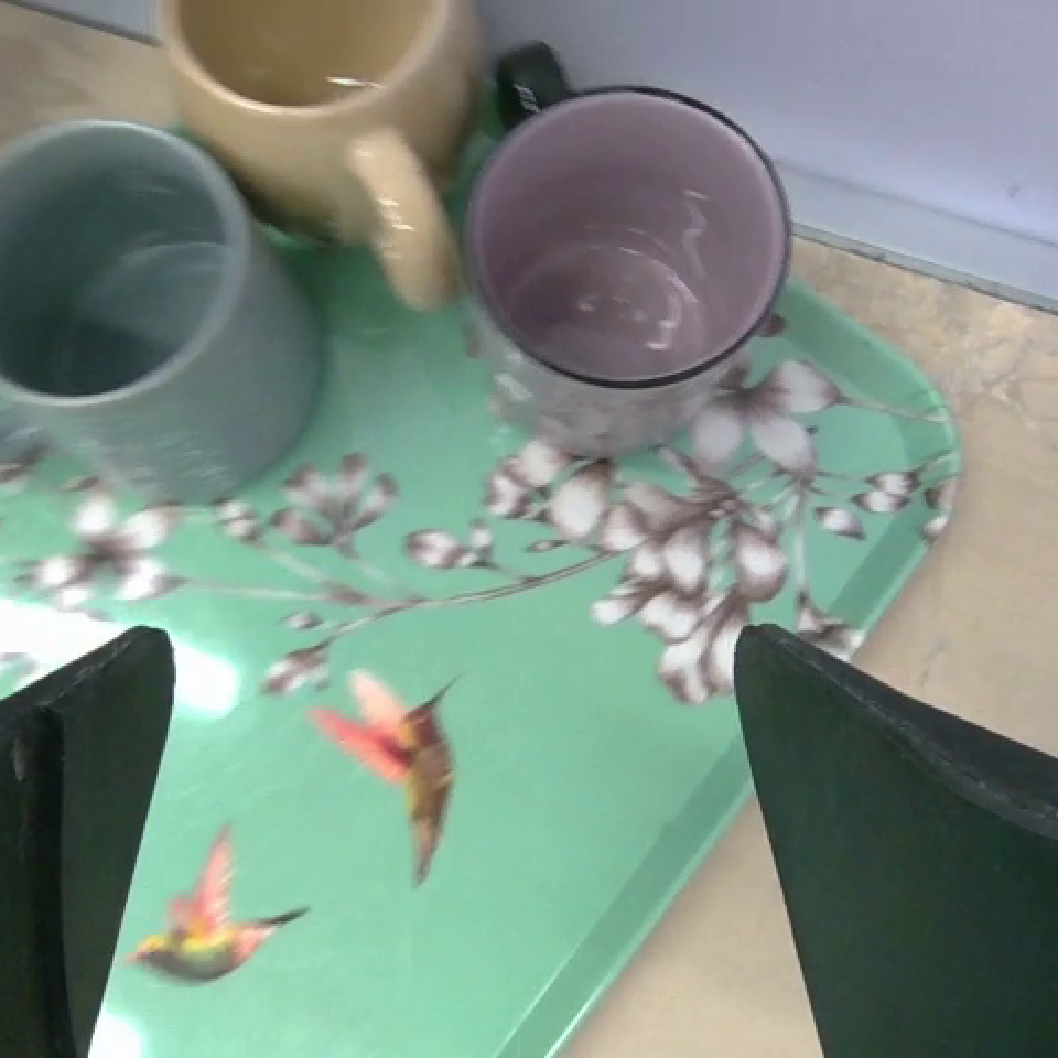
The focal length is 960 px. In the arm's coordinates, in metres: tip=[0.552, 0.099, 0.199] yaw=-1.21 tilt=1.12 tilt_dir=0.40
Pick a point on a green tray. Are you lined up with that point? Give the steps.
Green tray: pixel (538, 585)
Going straight down, the gripper lands at: (497, 706)
Error right in the image ≈ 0.014 m
Error up in the image ≈ 0.041 m
Image right, in the arm's axes = (cos(yaw), sin(yaw)) = (cos(-1.21), sin(-1.21)) = (0.353, -0.936)
Image up, in the arm's axes = (-sin(yaw), cos(yaw)) = (0.936, 0.353)
Move = error right × image right + error up × image up = 0.014 × (0.353, -0.936) + 0.041 × (0.936, 0.353) = (0.043, 0.001) m
Goal = tip + move = (0.552, 0.099) + (0.043, 0.001) = (0.595, 0.100) m
Distance to move = √(0.043² + 0.001²) = 0.043 m
Lined up (within 0.02 m)? 0.043 ≥ 0.02, so no
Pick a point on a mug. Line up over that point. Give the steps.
Mug: pixel (117, 303)
Going straight down, the gripper lands at: (497, 706)
Error right in the image ≈ -0.134 m
Error up in the image ≈ 0.141 m
Image right, in the arm's axes = (cos(yaw), sin(yaw)) = (cos(-1.21), sin(-1.21)) = (0.353, -0.936)
Image up, in the arm's axes = (-sin(yaw), cos(yaw)) = (0.936, 0.353)
Move = error right × image right + error up × image up = -0.134 × (0.353, -0.936) + 0.141 × (0.936, 0.353) = (0.085, 0.175) m
Goal = tip + move = (0.552, 0.099) + (0.085, 0.175) = (0.637, 0.274) m
Distance to move = √(0.085² + 0.175²) = 0.195 m
Lined up before the move (within 0.02 m)? 0.195 ≥ 0.02, so no
